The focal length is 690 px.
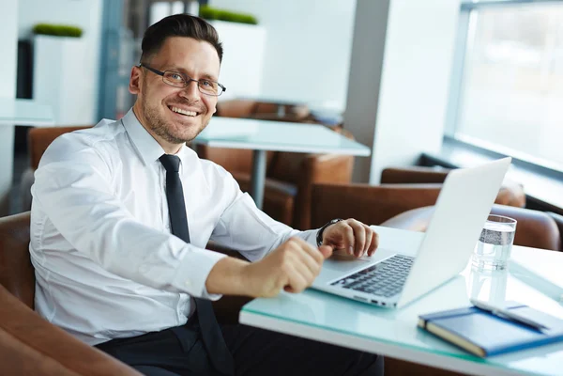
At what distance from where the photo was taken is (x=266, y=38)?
8.91m

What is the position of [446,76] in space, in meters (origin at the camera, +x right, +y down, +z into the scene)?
(1.17, -0.79, 4.94)

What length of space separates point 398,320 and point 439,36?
390cm

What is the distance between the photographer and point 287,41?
8.88 meters

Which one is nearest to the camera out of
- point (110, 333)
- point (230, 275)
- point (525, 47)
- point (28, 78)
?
point (230, 275)

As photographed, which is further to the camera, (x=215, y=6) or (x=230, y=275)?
(x=215, y=6)

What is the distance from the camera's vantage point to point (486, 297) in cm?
148

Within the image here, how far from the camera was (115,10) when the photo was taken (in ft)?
31.0

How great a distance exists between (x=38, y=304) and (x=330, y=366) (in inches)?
29.3

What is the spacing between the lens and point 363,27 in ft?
16.1

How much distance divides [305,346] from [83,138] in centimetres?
77

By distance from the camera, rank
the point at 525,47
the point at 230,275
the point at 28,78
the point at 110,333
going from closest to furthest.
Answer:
the point at 230,275 → the point at 110,333 → the point at 525,47 → the point at 28,78

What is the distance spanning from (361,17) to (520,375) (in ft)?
13.6

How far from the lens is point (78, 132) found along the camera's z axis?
1710mm

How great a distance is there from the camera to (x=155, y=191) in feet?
5.79

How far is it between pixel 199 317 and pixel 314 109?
19.9 feet

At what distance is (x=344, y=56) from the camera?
872cm

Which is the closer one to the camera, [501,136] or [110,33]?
[501,136]

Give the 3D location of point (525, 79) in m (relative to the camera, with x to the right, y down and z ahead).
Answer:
(1.70, -0.76, 4.83)

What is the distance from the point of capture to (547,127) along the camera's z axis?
15.1 feet

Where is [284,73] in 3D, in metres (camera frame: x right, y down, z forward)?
(0.04, -1.47, 8.95)

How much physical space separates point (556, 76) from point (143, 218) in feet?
11.7
